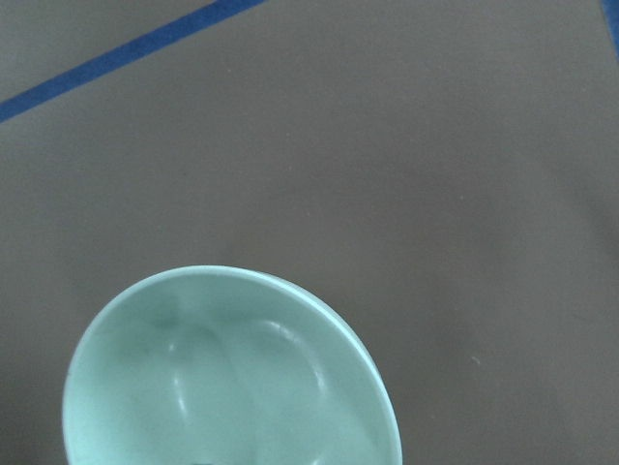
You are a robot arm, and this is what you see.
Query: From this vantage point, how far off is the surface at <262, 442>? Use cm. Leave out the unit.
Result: 21.2
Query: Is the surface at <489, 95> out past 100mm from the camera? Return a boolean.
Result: True
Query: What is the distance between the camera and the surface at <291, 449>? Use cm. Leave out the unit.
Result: 21.0
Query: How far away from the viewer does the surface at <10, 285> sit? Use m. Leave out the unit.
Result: 0.256
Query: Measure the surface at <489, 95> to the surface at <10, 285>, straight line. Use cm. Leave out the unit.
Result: 27.2
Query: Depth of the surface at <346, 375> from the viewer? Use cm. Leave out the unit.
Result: 20.0
